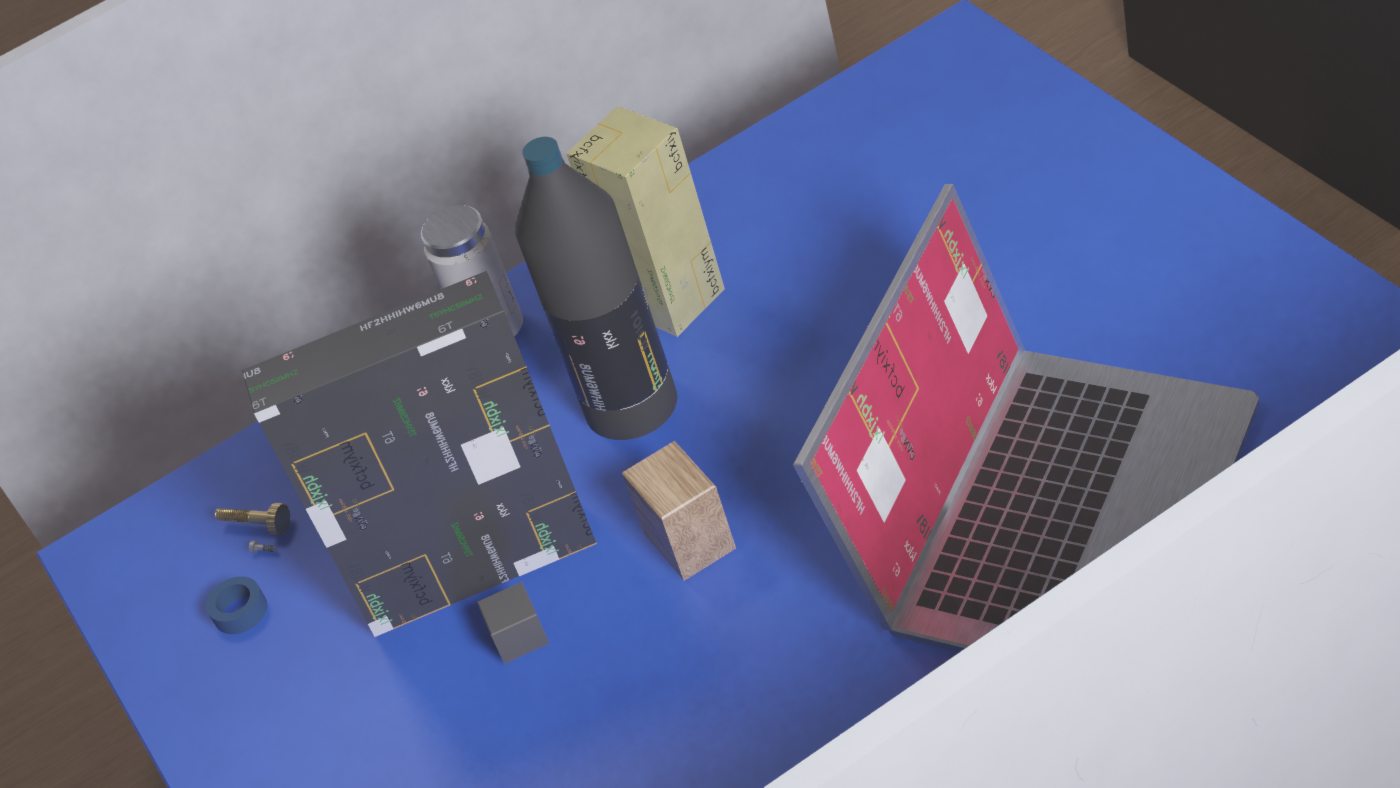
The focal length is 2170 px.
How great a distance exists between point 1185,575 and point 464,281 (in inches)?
26.30

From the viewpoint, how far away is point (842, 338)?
1991mm

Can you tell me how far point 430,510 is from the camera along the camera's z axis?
5.882ft

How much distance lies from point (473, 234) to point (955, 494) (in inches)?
20.12

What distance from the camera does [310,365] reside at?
1.687m

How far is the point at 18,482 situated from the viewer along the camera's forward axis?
7.831ft

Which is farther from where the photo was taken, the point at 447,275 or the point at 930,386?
the point at 447,275

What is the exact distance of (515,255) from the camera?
2598 millimetres

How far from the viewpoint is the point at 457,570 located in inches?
72.78

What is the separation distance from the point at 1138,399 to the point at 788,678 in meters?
0.390

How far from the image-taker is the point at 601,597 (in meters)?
1.843

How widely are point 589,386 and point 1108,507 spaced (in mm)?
466

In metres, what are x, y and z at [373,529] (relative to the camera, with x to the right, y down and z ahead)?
(-0.269, 0.111, 1.785)

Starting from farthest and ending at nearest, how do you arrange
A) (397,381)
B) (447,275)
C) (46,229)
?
1. (46,229)
2. (447,275)
3. (397,381)

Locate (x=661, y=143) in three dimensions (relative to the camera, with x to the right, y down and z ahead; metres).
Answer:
(-0.034, -0.222, 1.919)

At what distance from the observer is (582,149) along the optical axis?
193.6cm

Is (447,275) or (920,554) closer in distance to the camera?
(920,554)
